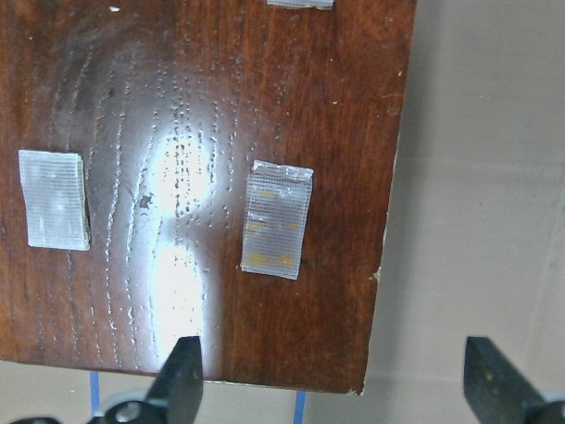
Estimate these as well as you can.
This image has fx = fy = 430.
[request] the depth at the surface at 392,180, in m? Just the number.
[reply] 0.220
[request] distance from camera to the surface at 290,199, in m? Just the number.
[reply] 0.225
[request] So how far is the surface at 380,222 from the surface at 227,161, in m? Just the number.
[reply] 0.087
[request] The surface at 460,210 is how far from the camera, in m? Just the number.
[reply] 0.429
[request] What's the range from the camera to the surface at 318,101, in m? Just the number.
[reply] 0.214
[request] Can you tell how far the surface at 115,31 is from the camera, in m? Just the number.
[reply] 0.212
